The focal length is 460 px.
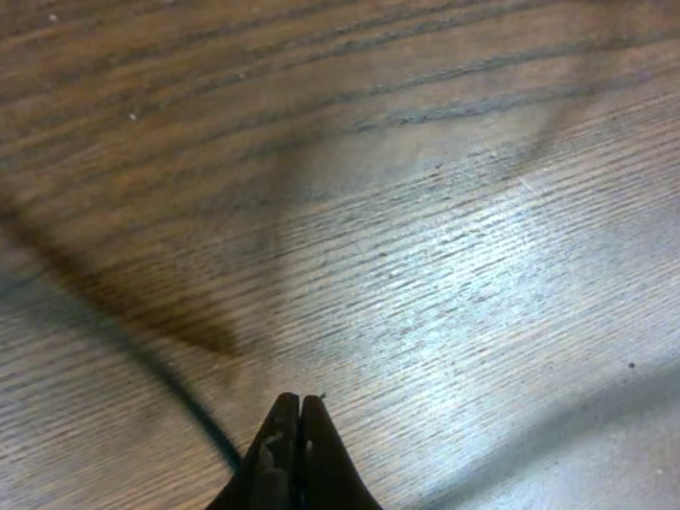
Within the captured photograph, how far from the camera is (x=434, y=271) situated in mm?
120

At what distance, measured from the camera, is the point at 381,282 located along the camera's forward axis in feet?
0.38

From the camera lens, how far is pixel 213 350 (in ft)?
0.33

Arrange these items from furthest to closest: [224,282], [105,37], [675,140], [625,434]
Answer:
1. [625,434]
2. [675,140]
3. [224,282]
4. [105,37]

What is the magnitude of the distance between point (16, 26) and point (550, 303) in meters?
0.15

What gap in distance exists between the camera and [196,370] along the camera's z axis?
0.327 feet

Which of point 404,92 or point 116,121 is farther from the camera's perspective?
point 404,92

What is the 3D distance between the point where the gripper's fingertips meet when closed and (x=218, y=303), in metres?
0.03

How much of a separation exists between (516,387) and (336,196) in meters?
0.09

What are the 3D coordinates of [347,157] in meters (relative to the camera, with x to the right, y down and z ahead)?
(0.001, -0.021, 0.100)

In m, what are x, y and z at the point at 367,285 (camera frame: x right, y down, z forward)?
(0.006, 0.007, 0.112)

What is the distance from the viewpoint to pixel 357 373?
120mm

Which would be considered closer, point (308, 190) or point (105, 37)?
point (105, 37)

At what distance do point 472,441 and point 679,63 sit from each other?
12.7 cm

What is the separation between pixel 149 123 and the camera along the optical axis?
0.265ft

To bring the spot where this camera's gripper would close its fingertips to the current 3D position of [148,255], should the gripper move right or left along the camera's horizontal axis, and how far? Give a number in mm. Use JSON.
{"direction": "left", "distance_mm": 30}

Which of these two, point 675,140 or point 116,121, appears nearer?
point 116,121

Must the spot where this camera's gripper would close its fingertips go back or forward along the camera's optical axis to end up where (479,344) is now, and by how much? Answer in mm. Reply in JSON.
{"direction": "forward", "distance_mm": 42}

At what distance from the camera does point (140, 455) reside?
10.0 cm

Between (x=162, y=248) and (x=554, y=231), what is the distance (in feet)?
0.35

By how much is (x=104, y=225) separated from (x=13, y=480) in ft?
0.19

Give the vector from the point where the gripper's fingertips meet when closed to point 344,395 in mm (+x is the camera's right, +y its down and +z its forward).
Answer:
(8, 3, 26)

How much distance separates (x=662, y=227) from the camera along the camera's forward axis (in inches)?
6.16

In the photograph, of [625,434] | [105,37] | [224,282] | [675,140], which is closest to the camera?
[105,37]

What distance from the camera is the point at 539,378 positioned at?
0.506ft

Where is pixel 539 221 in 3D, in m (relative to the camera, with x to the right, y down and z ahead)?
(0.055, -0.009, 0.131)

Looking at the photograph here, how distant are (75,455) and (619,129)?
6.32 inches
